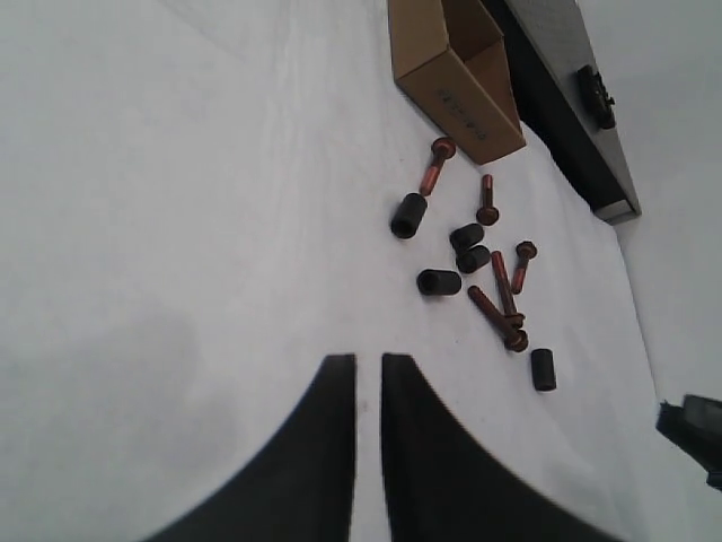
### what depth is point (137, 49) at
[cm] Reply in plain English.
It's 24.9 cm away.

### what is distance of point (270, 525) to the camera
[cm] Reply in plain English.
The depth is 6.1 cm.

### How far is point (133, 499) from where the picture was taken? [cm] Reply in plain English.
Depth: 18.6 cm.

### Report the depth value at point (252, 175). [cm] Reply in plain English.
Depth: 28.4 cm.

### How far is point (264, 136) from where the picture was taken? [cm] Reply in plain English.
30.2 cm from the camera.

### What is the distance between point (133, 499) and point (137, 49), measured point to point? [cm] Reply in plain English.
Best guess: 18.4 cm.

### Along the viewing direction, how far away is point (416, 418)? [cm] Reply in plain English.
It's roughly 8.8 cm from the lens.

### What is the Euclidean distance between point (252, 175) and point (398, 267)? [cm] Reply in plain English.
I get 13.1 cm.

